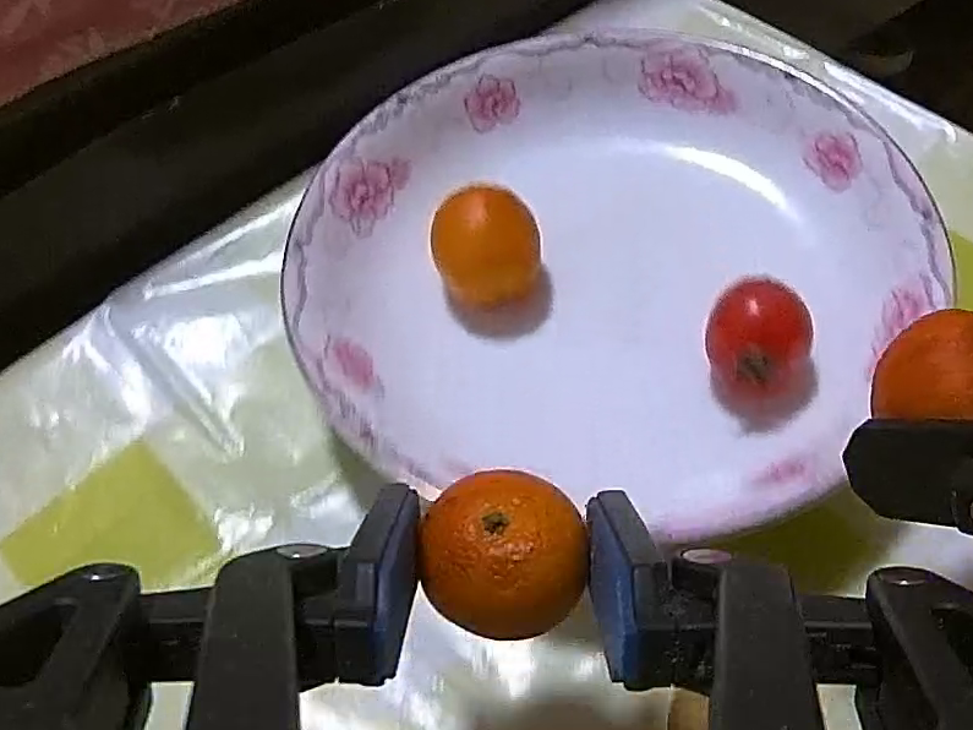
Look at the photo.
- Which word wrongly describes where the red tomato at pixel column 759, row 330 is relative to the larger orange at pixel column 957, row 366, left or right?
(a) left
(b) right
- b
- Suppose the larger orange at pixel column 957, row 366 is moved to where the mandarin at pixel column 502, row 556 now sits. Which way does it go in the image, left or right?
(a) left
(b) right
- a
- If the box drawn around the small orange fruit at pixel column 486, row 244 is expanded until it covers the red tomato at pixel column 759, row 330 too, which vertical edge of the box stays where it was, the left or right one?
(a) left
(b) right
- a
